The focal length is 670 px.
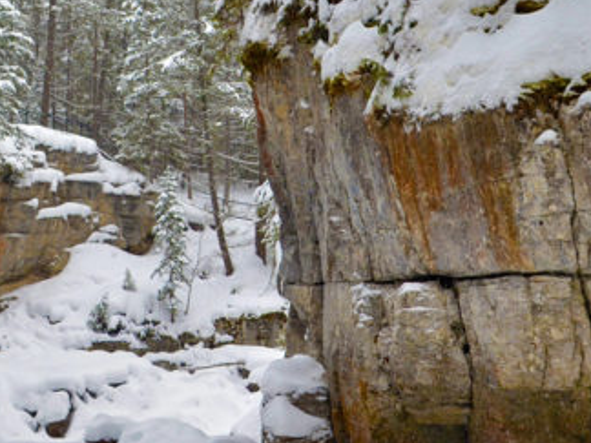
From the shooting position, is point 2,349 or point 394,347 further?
point 2,349

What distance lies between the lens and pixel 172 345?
17.3 m

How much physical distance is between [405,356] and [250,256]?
15224 mm

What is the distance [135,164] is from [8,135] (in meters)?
5.58

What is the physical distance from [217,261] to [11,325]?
6518 mm

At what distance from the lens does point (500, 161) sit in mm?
5418

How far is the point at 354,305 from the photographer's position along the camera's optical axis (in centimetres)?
648

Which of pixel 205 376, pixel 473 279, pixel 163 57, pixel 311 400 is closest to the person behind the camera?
pixel 473 279

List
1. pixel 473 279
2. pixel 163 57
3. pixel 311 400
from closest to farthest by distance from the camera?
1. pixel 473 279
2. pixel 311 400
3. pixel 163 57

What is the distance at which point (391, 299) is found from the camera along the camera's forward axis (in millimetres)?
6172

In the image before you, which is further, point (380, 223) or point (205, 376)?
point (205, 376)

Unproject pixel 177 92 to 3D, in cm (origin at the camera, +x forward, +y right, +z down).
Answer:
(2096, -379, -416)

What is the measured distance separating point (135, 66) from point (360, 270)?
17.8m

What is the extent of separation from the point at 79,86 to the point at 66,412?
69.4 ft

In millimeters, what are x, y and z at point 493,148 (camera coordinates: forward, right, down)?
(5434, 1574, -595)

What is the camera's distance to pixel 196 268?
20.1 metres

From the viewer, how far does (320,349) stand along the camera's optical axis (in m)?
7.96

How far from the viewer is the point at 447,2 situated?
19.8 ft

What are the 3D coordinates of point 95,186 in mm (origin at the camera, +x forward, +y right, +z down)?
(20638, -6299, -1101)

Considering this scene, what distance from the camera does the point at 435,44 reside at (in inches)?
232

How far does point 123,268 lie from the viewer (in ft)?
64.1

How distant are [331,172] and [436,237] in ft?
5.09
